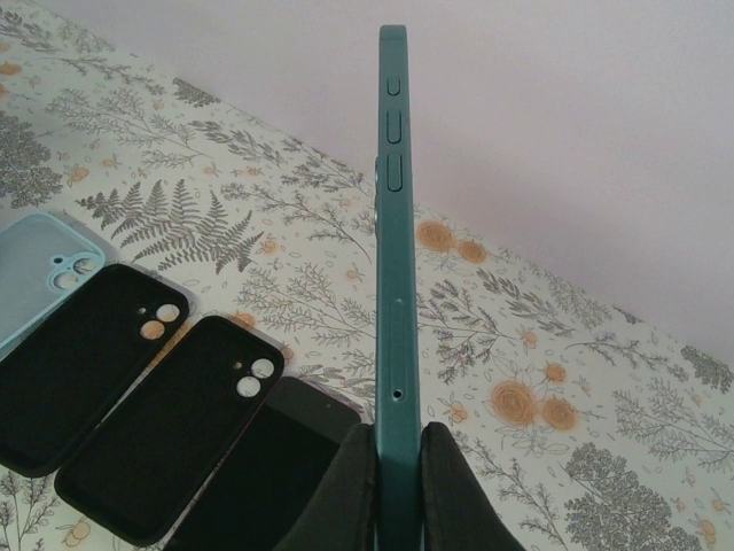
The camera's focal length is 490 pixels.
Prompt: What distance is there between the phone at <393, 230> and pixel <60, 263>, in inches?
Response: About 15.2 in

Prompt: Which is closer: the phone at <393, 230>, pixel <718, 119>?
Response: The phone at <393, 230>

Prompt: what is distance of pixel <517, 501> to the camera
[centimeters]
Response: About 35.7 cm

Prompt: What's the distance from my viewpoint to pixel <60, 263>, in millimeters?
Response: About 400 mm

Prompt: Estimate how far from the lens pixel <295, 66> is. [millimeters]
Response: About 480 mm

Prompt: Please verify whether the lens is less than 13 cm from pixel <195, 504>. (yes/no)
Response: No

